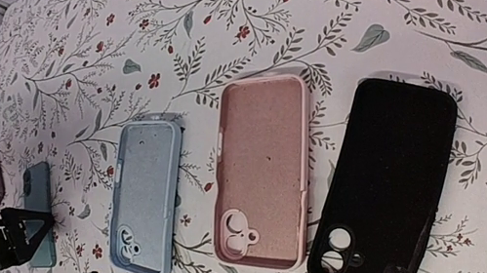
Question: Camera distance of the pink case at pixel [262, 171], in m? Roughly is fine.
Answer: 0.26 m

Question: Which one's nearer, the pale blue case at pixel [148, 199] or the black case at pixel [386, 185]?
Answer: the black case

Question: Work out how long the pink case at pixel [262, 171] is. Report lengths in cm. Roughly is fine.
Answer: 15 cm

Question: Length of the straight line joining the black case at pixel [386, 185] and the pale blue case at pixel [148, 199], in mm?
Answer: 211 mm

